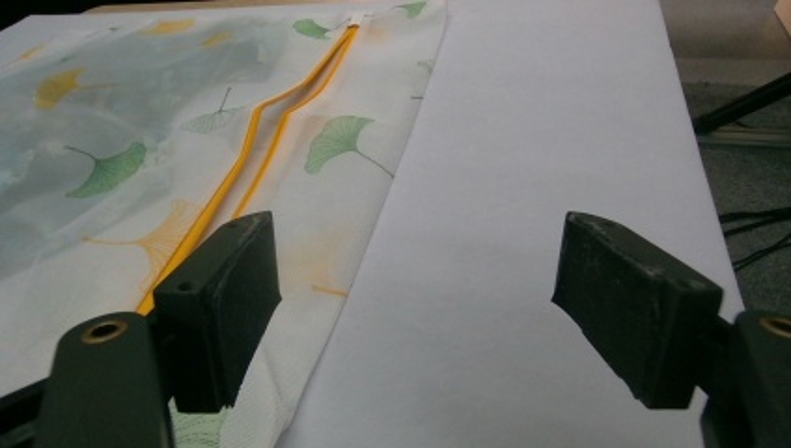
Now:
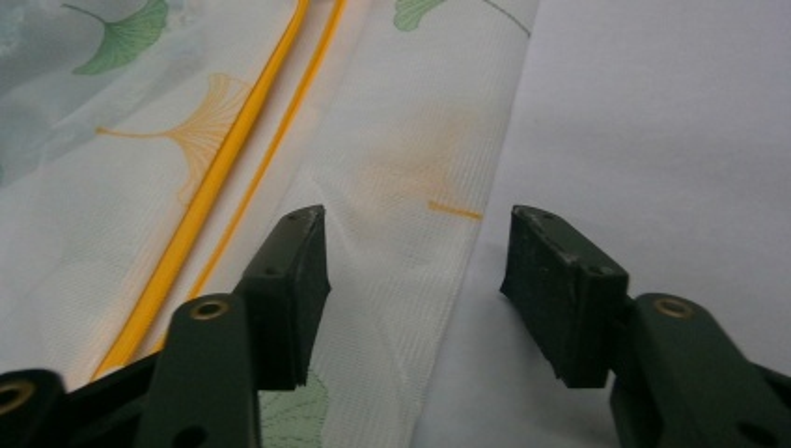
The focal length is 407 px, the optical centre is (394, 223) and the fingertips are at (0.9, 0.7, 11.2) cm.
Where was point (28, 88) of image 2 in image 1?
[28, 207]
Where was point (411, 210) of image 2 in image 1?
[299, 291]
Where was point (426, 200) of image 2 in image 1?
[310, 285]
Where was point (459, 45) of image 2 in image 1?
[346, 184]
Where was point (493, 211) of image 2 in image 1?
[356, 292]
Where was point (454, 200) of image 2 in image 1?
[330, 284]
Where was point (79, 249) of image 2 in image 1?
[56, 326]
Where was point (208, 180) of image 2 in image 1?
[163, 274]
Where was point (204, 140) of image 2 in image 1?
[164, 246]
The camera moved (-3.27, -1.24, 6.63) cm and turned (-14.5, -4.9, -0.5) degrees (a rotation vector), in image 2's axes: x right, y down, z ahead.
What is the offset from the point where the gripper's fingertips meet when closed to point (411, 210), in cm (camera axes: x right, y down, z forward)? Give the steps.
Same point in image 1: (299, 291)
Lens distortion: small
With the camera's turn undone = (299, 291) rotated by (14.5, 4.9, 0.5) degrees = (336, 186)
Shift in x = 336 - 411 = -75 px
Pixels from centre = 336 - 394 = -58 px
Depth = (focal length · move right - pixels from centre · move ahead) / shift = (407 · (-3.27) - (-58) · 6.63) / (-75) = (-1330.89 - (-384.54)) / (-75) = -946.35 / (-75) = 12.6 cm
Right of the camera = (x - centre x) · depth / focal length = (411 - 394) · 12.6 / 407 = 0.5 cm
Down from the camera = (y - centre y) · depth / focal length = (210 - 223) · 12.6 / 407 = -0.4 cm
Offset = (right, down, depth) - fingertips = (0.5, -0.4, 12.6) - (0.9, 0.7, 11.2) = (-0.4, -1.1, 1.4) cm
Between the fingers? no
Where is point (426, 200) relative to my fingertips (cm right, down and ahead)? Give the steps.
Same point in image 1: (310, 285)
Lens distortion: small
With the camera's turn undone = (310, 285) rotated by (14.5, 4.9, 0.5) degrees = (346, 181)
Shift in x = 346 - 426 = -80 px
Pixels from centre = 346 - 394 = -48 px
Depth = (focal length · move right - pixels from centre · move ahead) / shift = (407 · (-3.27) - (-48) · 6.63) / (-80) = (-1330.89 - (-318.24)) / (-80) = -1012.65 / (-80) = 12.7 cm
Right of the camera = (x - centre x) · depth / focal length = (426 - 394) · 12.7 / 407 = 1.0 cm
Down from the camera = (y - centre y) · depth / focal length = (200 - 223) · 12.7 / 407 = -0.7 cm
Offset = (right, down, depth) - fingertips = (1.0, -0.7, 12.7) - (0.9, 0.7, 11.2) = (0.1, -1.4, 1.5) cm
Between the fingers? no
